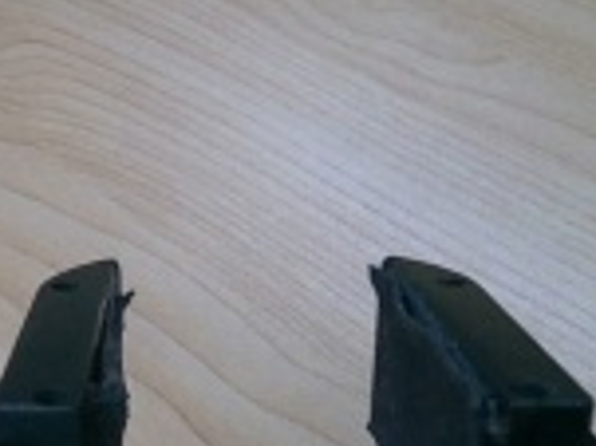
proximity winner point 262,112 vs point 57,329 = point 57,329
depth to point 455,9 (metres) = 0.254
depth at point 278,151 (metres) = 0.237
depth at point 578,211 (metres) = 0.212
